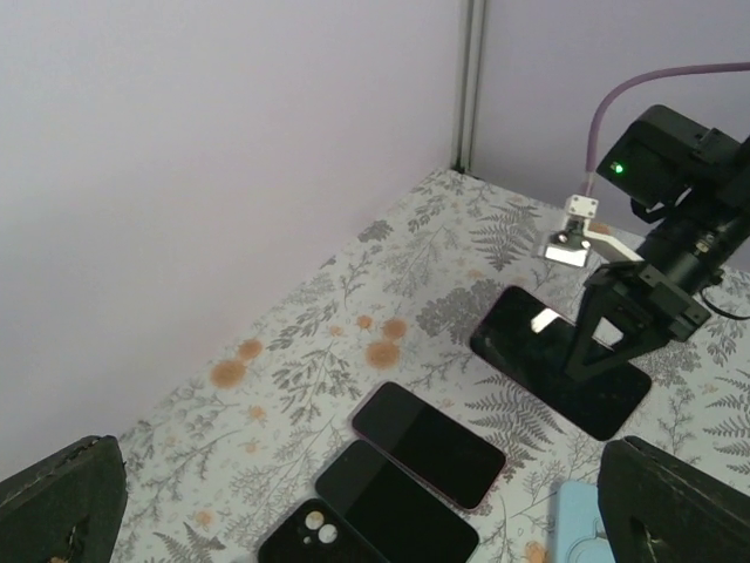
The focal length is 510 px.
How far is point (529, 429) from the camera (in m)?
0.510
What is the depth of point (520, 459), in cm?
48.9
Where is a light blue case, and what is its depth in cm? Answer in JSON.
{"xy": [579, 530], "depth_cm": 42.8}
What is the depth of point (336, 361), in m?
0.589
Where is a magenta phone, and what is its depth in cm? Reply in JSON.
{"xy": [442, 452], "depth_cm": 49.1}
